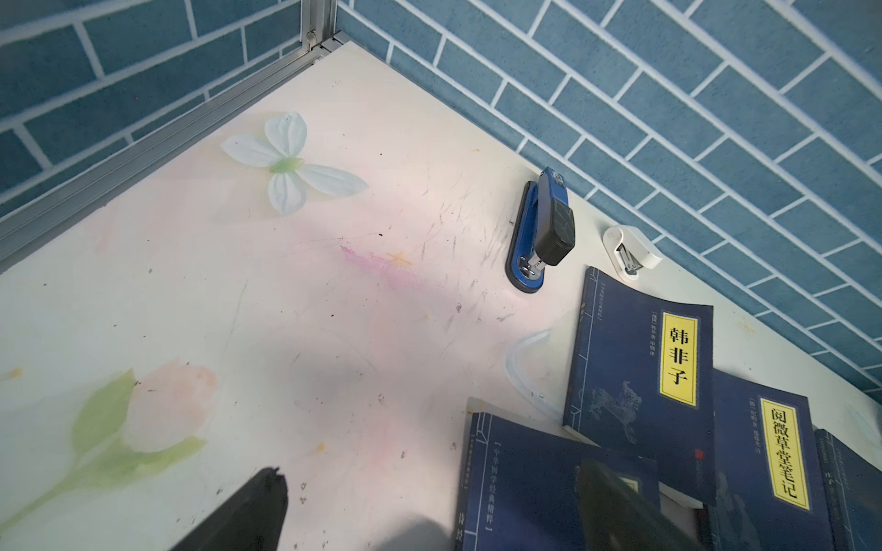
If you counted objects on each side of the photo's vertical midline, which side's count, right or left, would include the book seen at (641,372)?
A. right
B. left
-> A
If this photo were rotated 180 degrees, would the book end up right of centre?
A. no
B. yes
-> A
